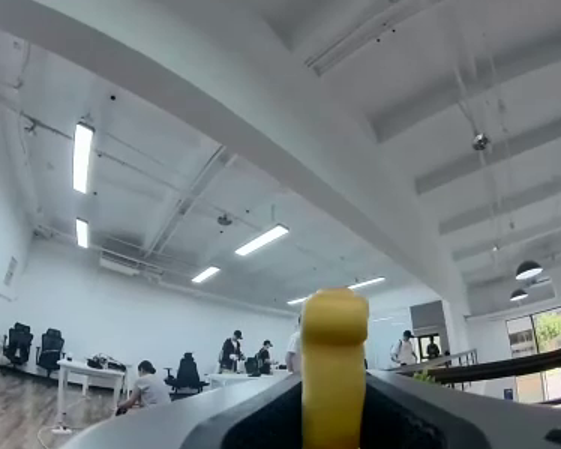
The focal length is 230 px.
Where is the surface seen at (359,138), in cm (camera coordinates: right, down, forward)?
(79.6, -92.8, 227.0)

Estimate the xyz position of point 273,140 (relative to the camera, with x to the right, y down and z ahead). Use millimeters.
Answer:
(-45, -467, 1265)

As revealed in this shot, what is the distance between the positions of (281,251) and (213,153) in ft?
10.648

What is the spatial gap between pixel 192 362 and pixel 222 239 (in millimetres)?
3596

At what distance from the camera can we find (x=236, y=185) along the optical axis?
3819 millimetres

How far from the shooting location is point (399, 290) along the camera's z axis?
5.719 meters

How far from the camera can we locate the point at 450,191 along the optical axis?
338.3 centimetres

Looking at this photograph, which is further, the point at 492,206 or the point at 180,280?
the point at 180,280

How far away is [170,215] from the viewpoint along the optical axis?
13.806 ft

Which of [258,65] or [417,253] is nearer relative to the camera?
[258,65]

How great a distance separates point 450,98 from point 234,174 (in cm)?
312.6

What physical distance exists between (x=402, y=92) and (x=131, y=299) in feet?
22.787

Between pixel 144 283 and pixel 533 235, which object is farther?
pixel 144 283

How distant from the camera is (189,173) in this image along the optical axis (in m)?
3.421

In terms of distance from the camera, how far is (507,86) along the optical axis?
1730mm

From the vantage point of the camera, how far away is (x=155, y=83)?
0.998 m

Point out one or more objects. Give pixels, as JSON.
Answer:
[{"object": "bread", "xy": [333, 409]}]

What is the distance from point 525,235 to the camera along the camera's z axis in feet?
11.399
